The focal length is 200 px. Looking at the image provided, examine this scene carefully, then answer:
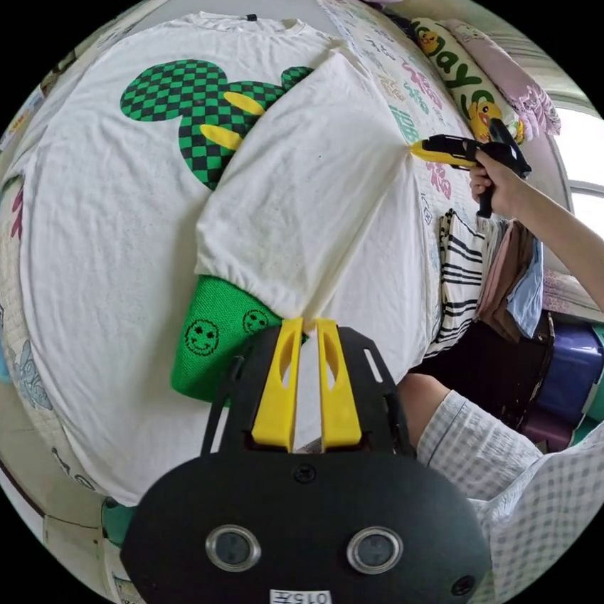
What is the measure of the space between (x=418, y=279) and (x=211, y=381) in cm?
39.5

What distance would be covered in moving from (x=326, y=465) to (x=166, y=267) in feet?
0.598

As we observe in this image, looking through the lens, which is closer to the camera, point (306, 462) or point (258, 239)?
point (306, 462)

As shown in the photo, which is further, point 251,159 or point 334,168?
point 334,168

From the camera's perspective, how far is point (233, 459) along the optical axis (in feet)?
0.151

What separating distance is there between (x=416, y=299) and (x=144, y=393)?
455 mm

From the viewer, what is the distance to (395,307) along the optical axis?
328 mm

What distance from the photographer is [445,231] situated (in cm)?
40.1

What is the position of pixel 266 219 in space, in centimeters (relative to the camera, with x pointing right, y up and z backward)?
(-3.5, 8.0, -18.3)

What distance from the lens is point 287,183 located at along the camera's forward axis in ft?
0.626

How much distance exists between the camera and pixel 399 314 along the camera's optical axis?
337mm

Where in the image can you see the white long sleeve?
(108, 203)

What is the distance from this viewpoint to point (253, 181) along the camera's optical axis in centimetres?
16.7

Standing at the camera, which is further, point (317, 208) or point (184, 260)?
point (317, 208)

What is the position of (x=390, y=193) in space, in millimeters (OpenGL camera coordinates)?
(143, 181, -286)

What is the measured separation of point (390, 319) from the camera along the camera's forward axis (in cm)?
32.5

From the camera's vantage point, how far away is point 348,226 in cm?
24.5

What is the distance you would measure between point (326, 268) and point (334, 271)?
12mm
